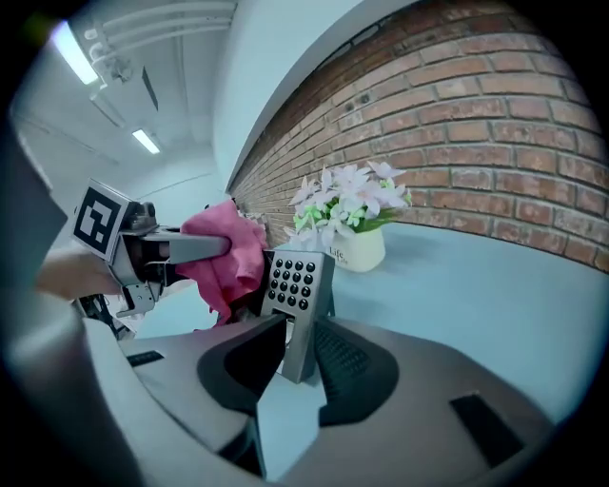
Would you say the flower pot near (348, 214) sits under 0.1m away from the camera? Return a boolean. false
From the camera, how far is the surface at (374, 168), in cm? 20.0cm
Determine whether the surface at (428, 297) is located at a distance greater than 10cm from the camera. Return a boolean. true
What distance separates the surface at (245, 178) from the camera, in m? 1.737m
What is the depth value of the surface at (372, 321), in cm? 16.2cm
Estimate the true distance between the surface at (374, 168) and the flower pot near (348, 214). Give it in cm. 9.4cm
